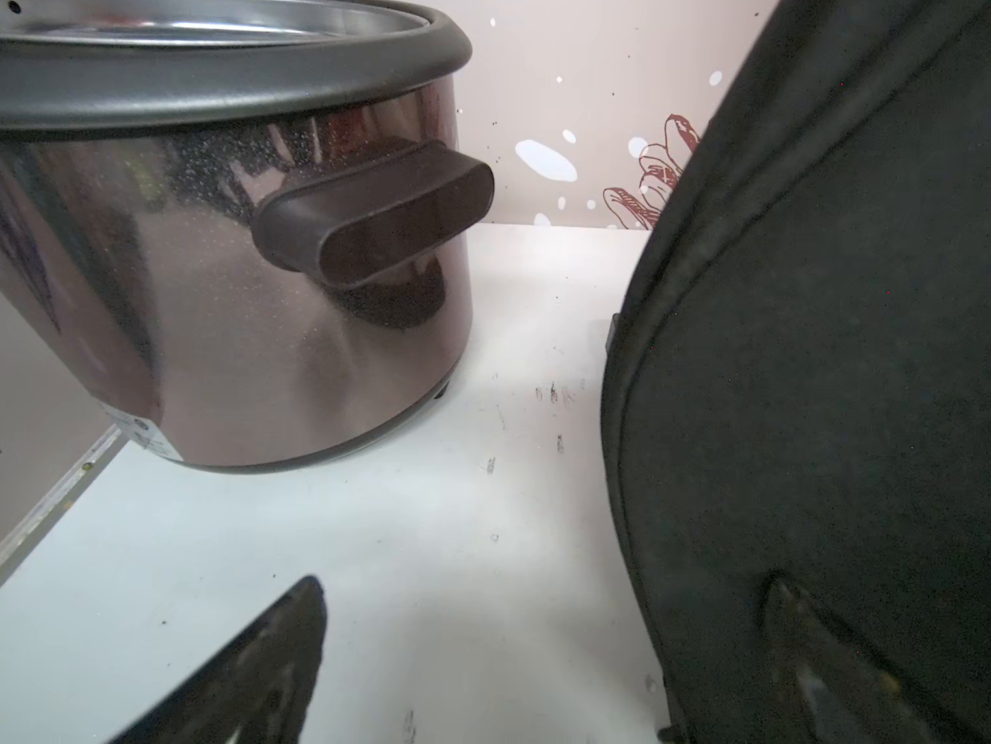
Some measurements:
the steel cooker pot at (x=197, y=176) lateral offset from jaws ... Left: 9.6 centimetres
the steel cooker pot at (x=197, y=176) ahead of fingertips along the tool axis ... 6.6 centimetres
